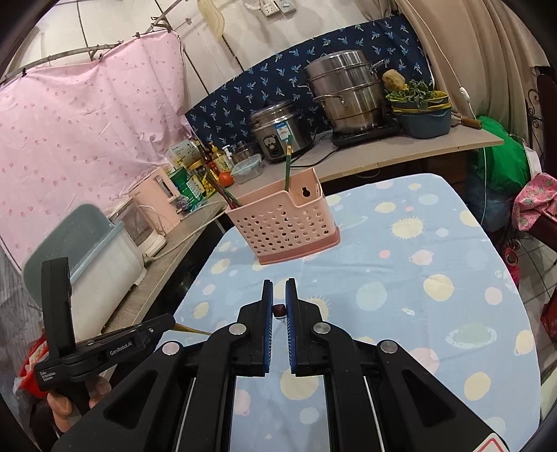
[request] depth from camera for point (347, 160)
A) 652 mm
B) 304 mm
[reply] A) 652 mm
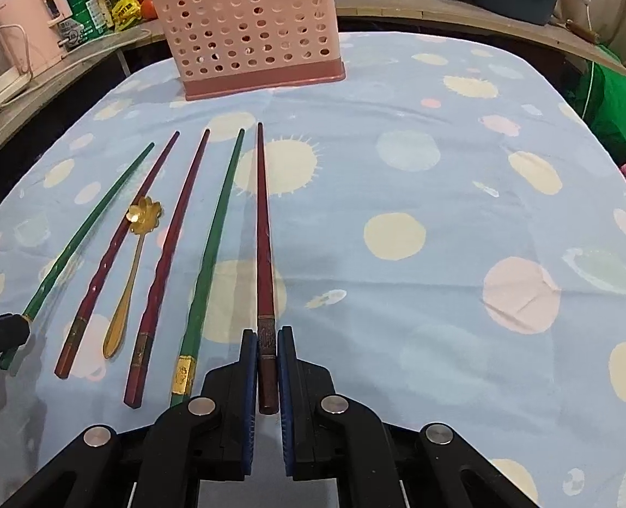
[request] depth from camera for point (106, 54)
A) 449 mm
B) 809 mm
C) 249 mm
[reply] A) 449 mm
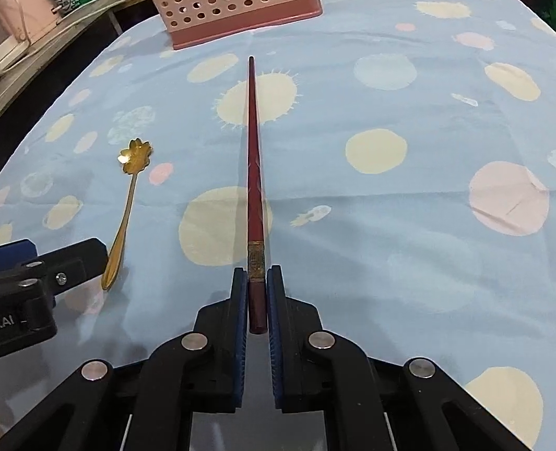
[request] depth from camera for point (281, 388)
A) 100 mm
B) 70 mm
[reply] B) 70 mm
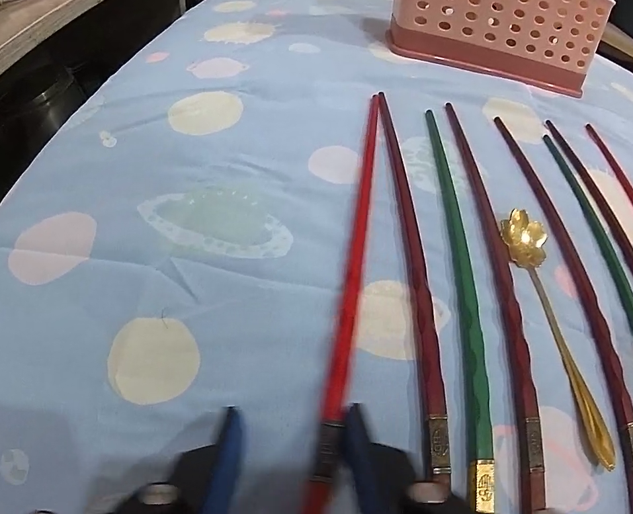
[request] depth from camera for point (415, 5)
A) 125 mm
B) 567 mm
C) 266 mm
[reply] C) 266 mm
